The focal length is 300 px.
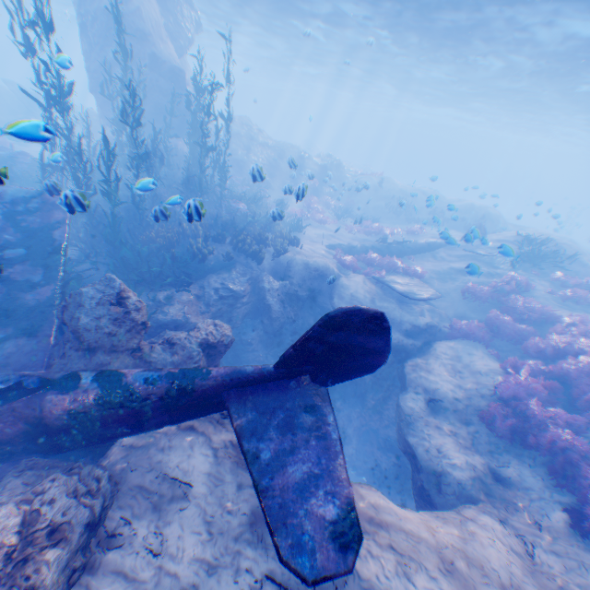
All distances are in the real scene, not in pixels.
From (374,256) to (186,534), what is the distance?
46.8ft

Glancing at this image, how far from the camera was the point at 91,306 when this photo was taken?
564 centimetres

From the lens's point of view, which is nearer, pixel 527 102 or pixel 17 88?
pixel 17 88

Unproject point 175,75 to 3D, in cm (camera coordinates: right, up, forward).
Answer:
(-730, 1344, 1803)

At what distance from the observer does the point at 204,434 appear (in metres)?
5.14

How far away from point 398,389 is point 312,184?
1922 cm

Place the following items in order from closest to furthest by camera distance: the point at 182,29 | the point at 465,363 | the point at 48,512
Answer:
the point at 48,512 < the point at 465,363 < the point at 182,29

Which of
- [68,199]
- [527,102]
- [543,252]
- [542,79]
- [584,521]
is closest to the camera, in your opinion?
[68,199]

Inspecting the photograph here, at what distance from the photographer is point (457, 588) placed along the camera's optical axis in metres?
3.95

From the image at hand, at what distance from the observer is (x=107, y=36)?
57.9 feet

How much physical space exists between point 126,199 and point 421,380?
1640cm

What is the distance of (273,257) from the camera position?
13.5 meters

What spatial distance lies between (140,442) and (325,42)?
111ft

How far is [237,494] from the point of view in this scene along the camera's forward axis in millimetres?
4523

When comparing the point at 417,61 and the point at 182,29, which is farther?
the point at 417,61

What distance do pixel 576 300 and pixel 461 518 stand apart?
13.4 metres

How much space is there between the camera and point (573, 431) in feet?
26.1

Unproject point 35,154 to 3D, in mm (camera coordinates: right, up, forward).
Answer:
(-19573, 10604, 22250)

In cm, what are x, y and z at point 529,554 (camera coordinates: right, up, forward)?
(452, -500, 568)

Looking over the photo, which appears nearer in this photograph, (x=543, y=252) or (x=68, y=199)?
(x=68, y=199)

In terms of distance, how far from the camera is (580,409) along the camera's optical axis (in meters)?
8.48

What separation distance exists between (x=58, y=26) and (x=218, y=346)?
83203mm

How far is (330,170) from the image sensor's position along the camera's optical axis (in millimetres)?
28234
